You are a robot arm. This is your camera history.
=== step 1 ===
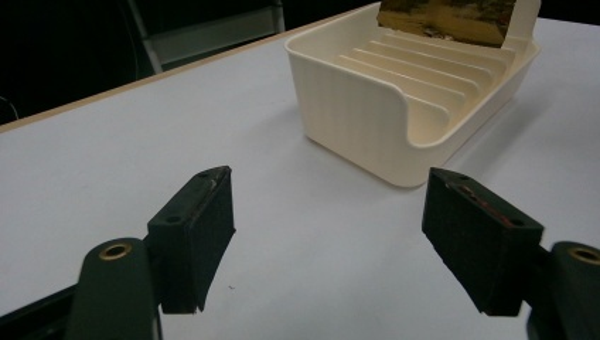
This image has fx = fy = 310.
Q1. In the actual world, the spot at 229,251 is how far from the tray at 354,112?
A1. They're about 5.3 in apart.

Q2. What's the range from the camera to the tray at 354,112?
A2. About 8.9 in.

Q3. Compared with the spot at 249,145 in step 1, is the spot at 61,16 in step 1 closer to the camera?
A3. no

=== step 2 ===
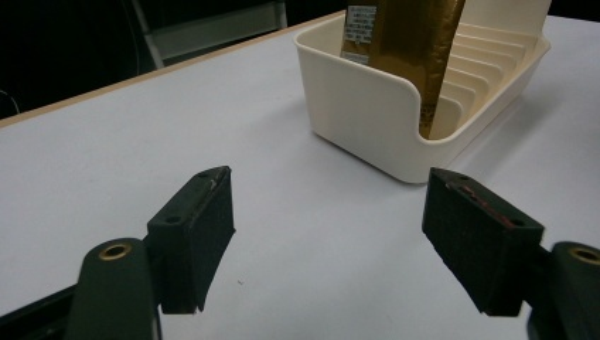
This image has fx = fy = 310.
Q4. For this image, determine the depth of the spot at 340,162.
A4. 10.7 in from the camera.

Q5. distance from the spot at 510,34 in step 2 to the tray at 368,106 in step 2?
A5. Approximately 8.1 in.

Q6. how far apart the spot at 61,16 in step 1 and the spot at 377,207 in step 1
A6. I'd say 61.8 in.

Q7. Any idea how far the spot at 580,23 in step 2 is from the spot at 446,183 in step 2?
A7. About 22.9 in, straight-line.

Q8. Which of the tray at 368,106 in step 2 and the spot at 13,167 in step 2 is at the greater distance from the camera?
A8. I think the spot at 13,167 in step 2.

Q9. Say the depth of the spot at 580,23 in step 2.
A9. The camera is 18.3 in from the spot at 580,23 in step 2.

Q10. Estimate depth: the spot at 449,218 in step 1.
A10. I'd say 3.5 in.

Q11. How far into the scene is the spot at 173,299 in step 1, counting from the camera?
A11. Looks like 2.9 in.

